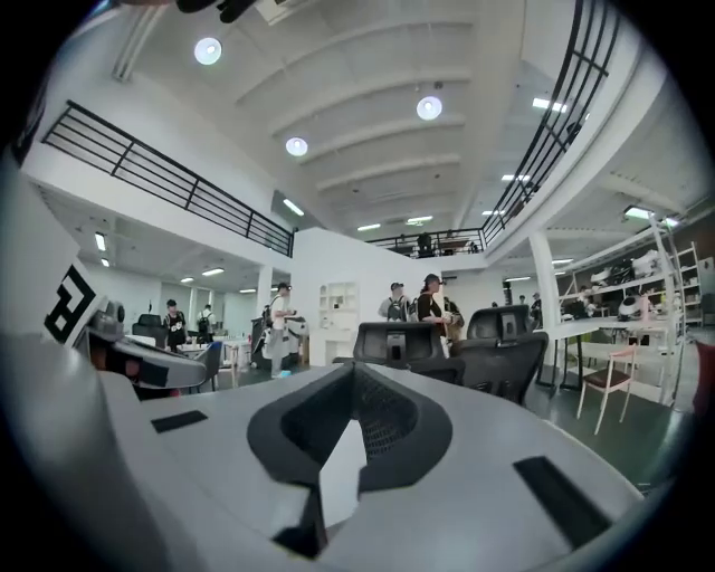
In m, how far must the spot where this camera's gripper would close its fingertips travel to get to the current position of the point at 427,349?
0.593

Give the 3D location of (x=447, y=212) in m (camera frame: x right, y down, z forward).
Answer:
(3.645, -2.890, 6.198)

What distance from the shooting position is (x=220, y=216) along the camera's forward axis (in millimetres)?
2746

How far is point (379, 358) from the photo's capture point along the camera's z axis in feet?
1.945

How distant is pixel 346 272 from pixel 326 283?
1.820 feet

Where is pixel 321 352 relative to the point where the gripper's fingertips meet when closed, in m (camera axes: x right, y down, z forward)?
(-0.793, 1.430, 3.308)

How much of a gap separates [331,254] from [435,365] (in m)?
3.920

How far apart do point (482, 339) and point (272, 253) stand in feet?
14.523

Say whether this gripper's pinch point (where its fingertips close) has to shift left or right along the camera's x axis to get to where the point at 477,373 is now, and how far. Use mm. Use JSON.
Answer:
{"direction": "right", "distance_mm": 622}

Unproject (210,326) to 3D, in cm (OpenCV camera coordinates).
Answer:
(-403.9, 119.4, 366.9)

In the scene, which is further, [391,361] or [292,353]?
[292,353]

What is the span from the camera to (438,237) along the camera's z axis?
197.23 inches

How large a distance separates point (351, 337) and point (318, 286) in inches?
57.92

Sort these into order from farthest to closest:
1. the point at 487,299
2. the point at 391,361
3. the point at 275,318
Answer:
the point at 487,299
the point at 275,318
the point at 391,361

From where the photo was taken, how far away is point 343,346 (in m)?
3.449

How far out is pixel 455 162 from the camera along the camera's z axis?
14.172ft

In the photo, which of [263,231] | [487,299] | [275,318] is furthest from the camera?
[487,299]

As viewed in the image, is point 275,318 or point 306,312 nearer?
point 275,318

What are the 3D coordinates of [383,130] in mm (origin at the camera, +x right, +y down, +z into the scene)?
(681, -4163, 3647)

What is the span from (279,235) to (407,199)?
15.632 feet

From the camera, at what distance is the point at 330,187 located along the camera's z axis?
5.529m

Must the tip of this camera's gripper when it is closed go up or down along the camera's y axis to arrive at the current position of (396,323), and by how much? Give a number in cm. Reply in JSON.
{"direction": "down", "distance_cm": 8.6}

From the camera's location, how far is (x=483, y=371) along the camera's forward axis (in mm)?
696

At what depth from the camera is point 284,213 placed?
4.847 m

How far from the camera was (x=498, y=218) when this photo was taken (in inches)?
146.03

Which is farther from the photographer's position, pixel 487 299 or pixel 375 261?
pixel 487 299

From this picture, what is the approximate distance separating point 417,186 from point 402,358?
6.437m
